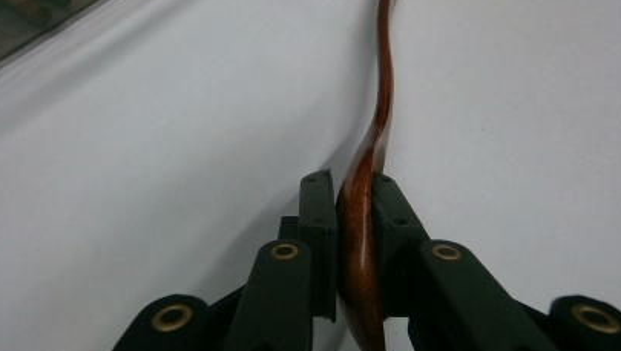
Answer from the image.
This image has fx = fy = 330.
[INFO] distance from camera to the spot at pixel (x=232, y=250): 120 millimetres.
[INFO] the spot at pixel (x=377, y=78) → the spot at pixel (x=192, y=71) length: 86 millimetres.
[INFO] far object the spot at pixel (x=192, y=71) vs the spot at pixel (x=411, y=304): The spot at pixel (x=192, y=71).
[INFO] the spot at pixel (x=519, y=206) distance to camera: 134 millimetres.
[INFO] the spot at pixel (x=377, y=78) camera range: 157 millimetres.
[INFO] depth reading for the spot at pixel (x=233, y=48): 159 millimetres.
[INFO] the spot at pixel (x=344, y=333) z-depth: 100 millimetres.
